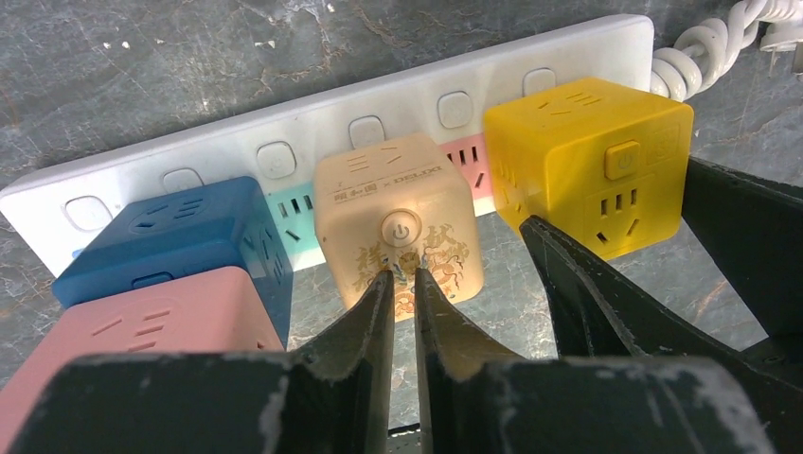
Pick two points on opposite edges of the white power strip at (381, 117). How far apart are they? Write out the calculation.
Physical size ≈ 29.8 cm
Endpoints: (18, 232), (653, 32)
Size in the image = √((653 − 18)² + (232 − 32)²) = 666 px
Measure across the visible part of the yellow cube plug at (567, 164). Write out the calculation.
Physical size ≈ 7.9 cm
Endpoints: (488, 154), (684, 179)
Size in the image = √((684 − 488)² + (179 − 154)²) = 198 px
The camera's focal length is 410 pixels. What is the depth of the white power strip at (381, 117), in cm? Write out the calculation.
Distance from the camera = focal length × physical size ÷ size in the image = 410 × 29.8 ÷ 666 = 18.3 cm
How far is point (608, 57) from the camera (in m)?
0.192
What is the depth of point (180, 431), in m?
0.031
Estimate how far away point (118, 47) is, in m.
0.176
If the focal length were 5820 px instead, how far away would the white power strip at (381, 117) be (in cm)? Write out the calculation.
Distance from the camera = focal length × physical size ÷ size in the image = 5820 × 29.8 ÷ 666 = 260.4 cm
